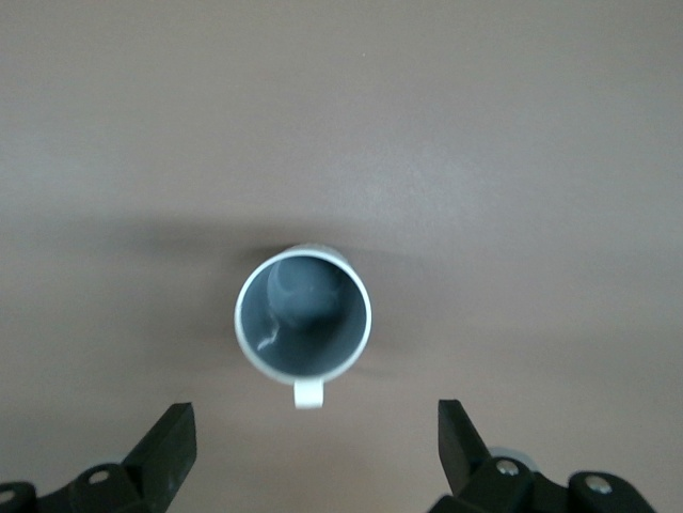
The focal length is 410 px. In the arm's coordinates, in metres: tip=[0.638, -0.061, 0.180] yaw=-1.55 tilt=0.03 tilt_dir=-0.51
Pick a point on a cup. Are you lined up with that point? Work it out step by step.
Cup: pixel (302, 309)
Going straight down, the gripper lands at: (325, 309)
Offset right in the image ≈ -0.019 m
Offset up in the image ≈ 0.000 m
Image right, in the arm's axes = (cos(yaw), sin(yaw)) = (cos(-1.55), sin(-1.55)) = (0.021, -1.000)
Image up, in the arm's axes = (-sin(yaw), cos(yaw)) = (1.000, 0.021)
Move = offset right · image right + offset up · image up = -0.019 · (0.021, -1.000) + 0.000 · (1.000, 0.021) = (0.000, 0.019) m
Goal = tip + move = (0.638, -0.061) + (0.000, 0.019) = (0.638, -0.042) m
Length of the move = √(0.000² + 0.019²) = 0.019 m
Lined up (within 0.02 m)? 0.019 < 0.02, so yes
